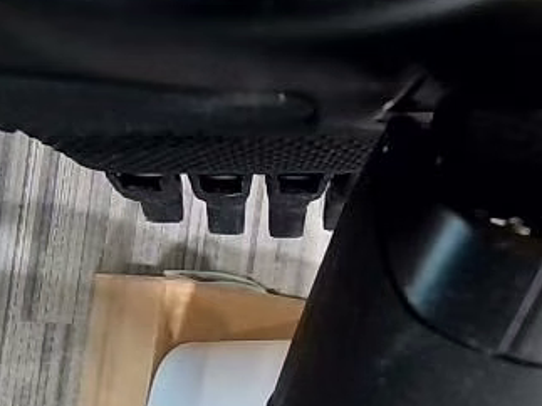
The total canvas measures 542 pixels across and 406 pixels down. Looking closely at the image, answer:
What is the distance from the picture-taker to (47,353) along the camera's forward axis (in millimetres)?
530

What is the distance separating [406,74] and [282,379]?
4.2cm

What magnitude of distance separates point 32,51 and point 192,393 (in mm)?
358

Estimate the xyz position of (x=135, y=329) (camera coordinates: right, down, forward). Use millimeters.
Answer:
(-138, 129, 506)

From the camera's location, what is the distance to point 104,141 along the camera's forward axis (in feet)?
0.297

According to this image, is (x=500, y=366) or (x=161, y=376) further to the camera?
(x=161, y=376)

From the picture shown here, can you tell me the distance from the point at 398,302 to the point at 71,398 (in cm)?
57.3

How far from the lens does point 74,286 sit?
1.797 feet

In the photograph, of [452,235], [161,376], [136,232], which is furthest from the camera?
[136,232]

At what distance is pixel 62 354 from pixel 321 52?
56.3cm

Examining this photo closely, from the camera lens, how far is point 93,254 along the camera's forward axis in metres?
0.560

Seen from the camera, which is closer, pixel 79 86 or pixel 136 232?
pixel 79 86

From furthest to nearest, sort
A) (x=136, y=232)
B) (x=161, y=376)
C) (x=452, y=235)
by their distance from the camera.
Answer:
(x=136, y=232), (x=161, y=376), (x=452, y=235)

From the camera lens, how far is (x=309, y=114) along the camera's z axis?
0.216ft

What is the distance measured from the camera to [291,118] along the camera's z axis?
0.219ft

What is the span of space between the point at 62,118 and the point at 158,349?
1.410ft

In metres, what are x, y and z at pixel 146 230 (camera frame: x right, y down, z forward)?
(-0.144, 0.033, 0.591)

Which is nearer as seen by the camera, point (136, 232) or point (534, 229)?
point (534, 229)

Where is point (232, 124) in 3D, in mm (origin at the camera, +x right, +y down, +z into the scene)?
(-5, -10, 68)

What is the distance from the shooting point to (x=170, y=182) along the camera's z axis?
141mm

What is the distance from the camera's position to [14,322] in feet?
1.699

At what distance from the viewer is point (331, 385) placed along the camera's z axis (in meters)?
0.059

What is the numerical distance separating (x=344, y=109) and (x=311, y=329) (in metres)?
0.028
